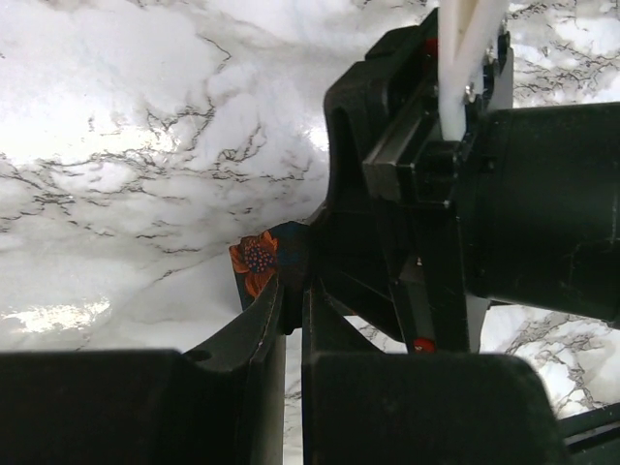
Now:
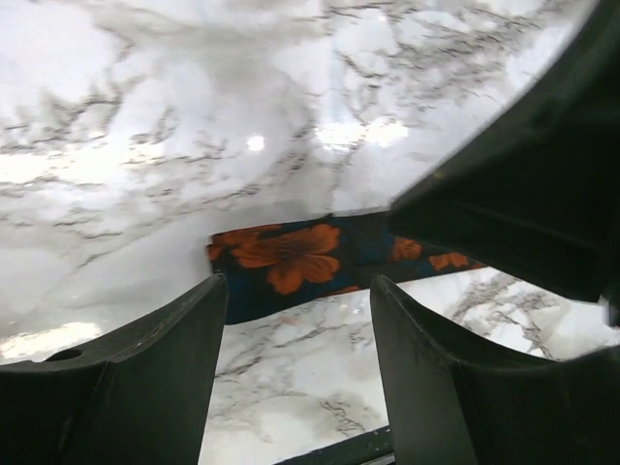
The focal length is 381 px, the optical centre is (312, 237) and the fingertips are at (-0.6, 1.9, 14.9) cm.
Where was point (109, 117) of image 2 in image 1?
[200, 130]
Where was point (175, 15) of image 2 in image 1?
[275, 31]
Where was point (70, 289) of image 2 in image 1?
[144, 303]
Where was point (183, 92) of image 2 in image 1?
[275, 109]
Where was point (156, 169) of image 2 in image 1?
[240, 186]
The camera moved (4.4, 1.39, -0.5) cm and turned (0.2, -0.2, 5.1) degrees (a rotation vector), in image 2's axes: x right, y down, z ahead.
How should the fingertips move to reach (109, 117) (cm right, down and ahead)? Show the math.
Same point in image 1: (200, 130)
Lens distortion: small
With the camera's turn undone = (200, 130) rotated by (-0.2, 0.2, -5.1) degrees = (193, 142)
Shift in x = 193 - 109 = 84 px
Pixels from centre = 193 - 312 = -119 px
Depth = (focal length × move right - pixels from centre × move ahead) / shift = (381 × 4.4 - (-119) × (-0.5)) / 84 = (1676.4 - 59.5) / 84 = 1616.9 / 84 = 19.2 cm
Right of the camera = (x - centre x) × depth / focal length = (109 - 312) × 19.2 / 381 = -10.2 cm
Down from the camera = (y - centre y) × depth / focal length = (117 - 237) × 19.2 / 381 = -6.0 cm
Offset = (right, down, depth) - fingertips = (-10.2, -6.0, 19.2) - (-0.6, 1.9, 14.9) = (-9.6, -7.9, 4.3) cm
Between the fingers? no
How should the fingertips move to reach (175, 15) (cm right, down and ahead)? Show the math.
Same point in image 1: (275, 31)
Lens distortion: small
With the camera's turn undone = (275, 31) rotated by (-0.2, 0.2, -5.1) degrees = (258, 37)
Shift in x = 258 - 175 = 83 px
Pixels from centre = 258 - 312 = -54 px
Depth = (focal length × move right - pixels from centre × move ahead) / shift = (381 × 4.4 - (-54) × (-0.5)) / 83 = (1676.4 - 27) / 83 = 1649.4 / 83 = 19.9 cm
Right of the camera = (x - centre x) × depth / focal length = (175 - 312) × 19.9 / 381 = -7.2 cm
Down from the camera = (y - centre y) × depth / focal length = (15 - 237) × 19.9 / 381 = -11.6 cm
Offset = (right, down, depth) - fingertips = (-7.2, -11.6, 19.9) - (-0.6, 1.9, 14.9) = (-6.6, -13.5, 5.0) cm
Between the fingers? no
